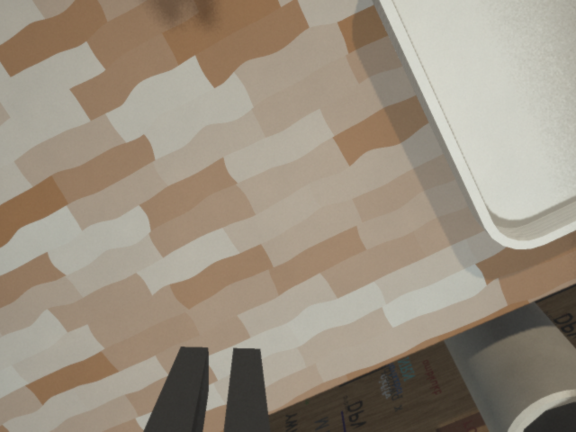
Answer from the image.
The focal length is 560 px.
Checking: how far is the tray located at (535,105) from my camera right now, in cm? 32 cm
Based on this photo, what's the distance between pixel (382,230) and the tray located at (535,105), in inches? 4 in
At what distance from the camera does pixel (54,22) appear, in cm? 31 cm
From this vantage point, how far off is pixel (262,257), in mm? 357 mm
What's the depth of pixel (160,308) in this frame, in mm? 369 mm
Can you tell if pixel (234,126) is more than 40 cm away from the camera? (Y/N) N
